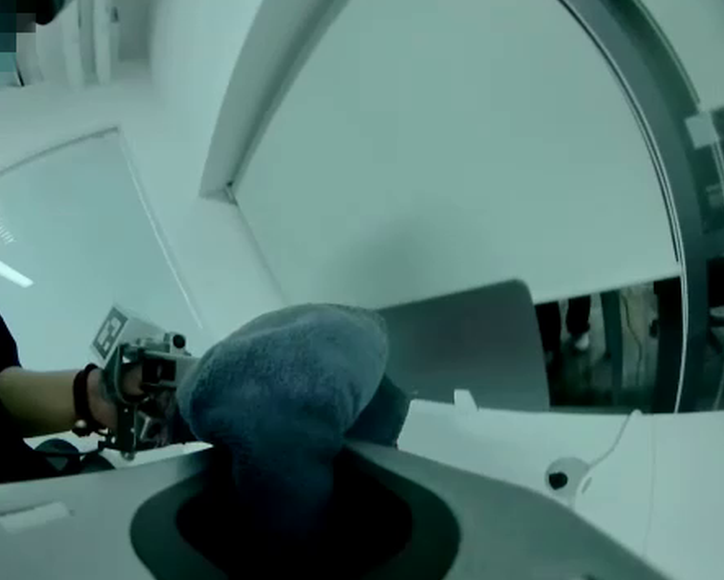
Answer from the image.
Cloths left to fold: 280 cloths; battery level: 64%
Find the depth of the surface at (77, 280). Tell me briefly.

About 20.7 in from the camera.

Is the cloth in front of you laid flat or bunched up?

Bunched up

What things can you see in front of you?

A bunched cloth, a person's arm, a gripper device with a marker, a white table and a grey panel

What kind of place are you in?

An indoor room with white walls

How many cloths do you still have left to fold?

280 cloths

